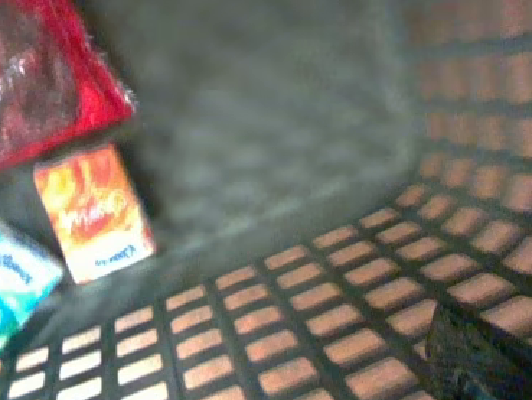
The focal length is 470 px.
length the small orange box at (90,200) please
(in inches) Answer: I make the small orange box at (90,200) about 3.0 in.
For a two-finger grasp, how wide is the small orange box at (90,200) (inches)? Answer: 2.1 in or so.
